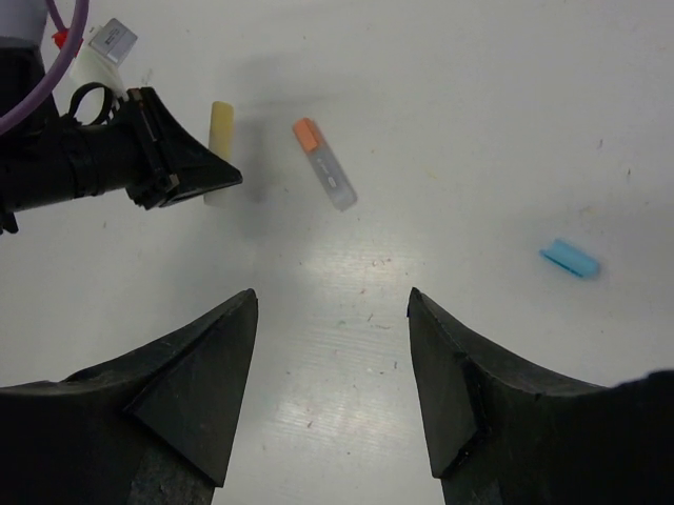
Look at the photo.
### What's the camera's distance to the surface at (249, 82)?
Approx. 518mm

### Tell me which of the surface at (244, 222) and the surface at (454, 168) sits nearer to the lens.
The surface at (454, 168)

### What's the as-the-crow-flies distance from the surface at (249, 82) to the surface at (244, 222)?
Approx. 181mm

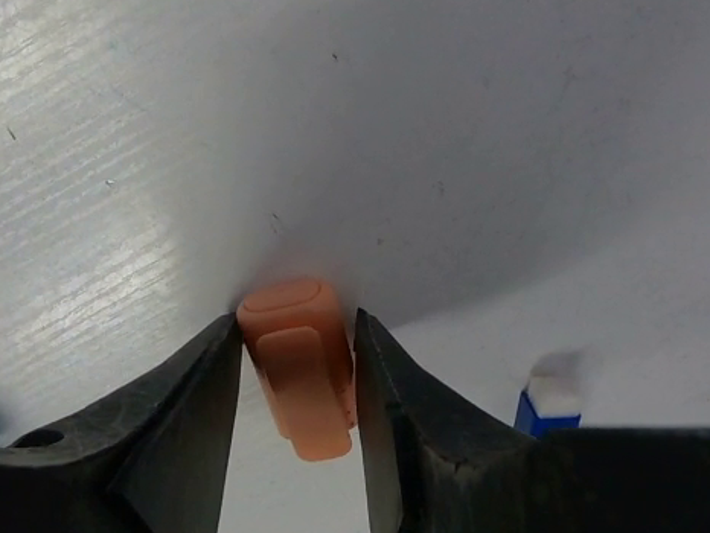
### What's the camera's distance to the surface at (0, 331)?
Approx. 141mm

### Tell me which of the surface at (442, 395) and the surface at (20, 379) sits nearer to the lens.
The surface at (442, 395)

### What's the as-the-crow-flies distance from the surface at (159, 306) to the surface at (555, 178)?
Approx. 98mm

